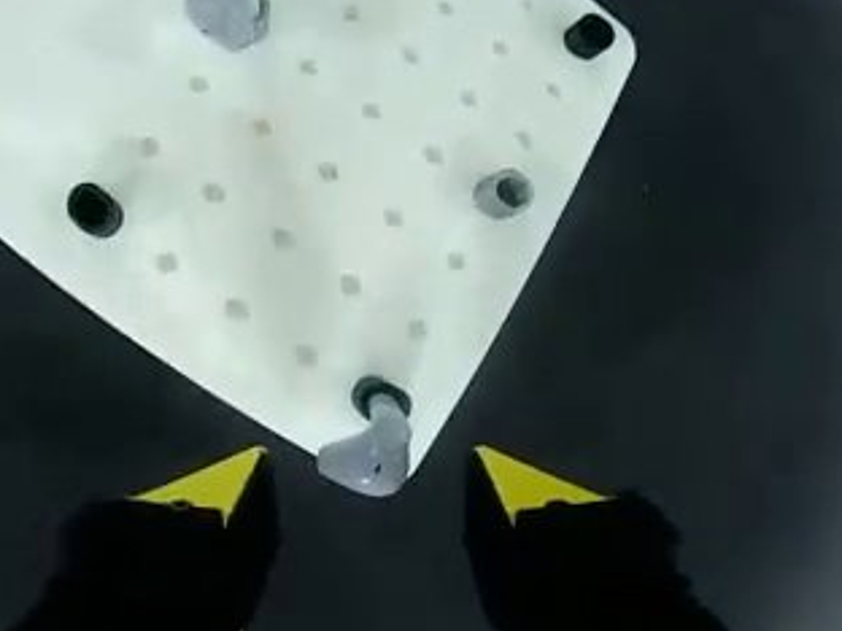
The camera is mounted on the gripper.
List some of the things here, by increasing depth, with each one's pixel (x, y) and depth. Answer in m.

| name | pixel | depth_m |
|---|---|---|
| gray plastic knob | [373, 462] | 0.105 |
| gray plastic knob | [503, 192] | 0.145 |

